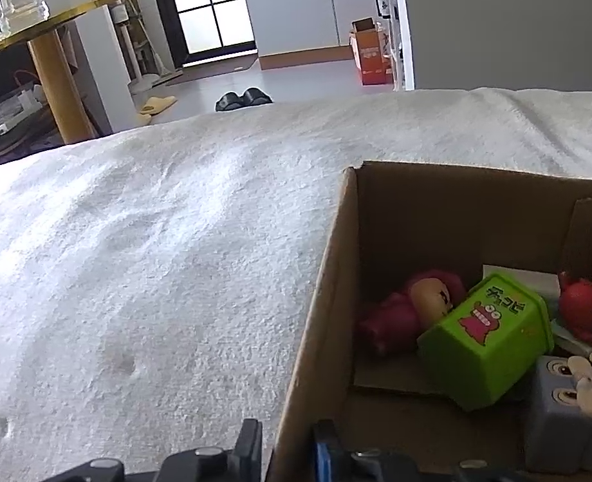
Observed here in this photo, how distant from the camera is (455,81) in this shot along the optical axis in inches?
54.99

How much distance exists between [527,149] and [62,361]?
463 mm

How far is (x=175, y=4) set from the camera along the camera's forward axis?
2774 mm

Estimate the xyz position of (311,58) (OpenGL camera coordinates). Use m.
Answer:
(0.087, 1.003, -2.484)

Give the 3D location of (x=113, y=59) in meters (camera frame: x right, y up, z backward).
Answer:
(-0.669, 0.700, -1.614)

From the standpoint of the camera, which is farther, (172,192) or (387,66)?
(387,66)

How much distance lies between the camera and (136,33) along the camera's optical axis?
2.74m

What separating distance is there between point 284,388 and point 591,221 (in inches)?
7.15

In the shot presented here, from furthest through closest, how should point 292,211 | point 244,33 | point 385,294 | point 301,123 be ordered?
point 244,33
point 301,123
point 292,211
point 385,294

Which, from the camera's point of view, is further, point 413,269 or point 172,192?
point 172,192

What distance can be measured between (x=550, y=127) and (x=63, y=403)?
0.55m

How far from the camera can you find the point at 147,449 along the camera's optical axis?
0.22 m

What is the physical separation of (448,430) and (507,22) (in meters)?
1.42

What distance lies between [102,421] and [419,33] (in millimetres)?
1401

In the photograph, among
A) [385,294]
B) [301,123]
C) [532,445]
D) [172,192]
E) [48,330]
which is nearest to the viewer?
[532,445]

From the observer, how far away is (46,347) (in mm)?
305

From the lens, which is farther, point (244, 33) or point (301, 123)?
point (244, 33)

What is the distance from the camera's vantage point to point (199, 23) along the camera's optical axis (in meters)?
2.85

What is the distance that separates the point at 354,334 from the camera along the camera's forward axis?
22.9 centimetres

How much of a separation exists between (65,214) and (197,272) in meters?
0.25

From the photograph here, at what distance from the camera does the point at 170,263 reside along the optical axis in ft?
1.21

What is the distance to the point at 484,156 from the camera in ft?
1.48

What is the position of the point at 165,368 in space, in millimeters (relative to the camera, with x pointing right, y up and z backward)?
(-78, -74, -268)
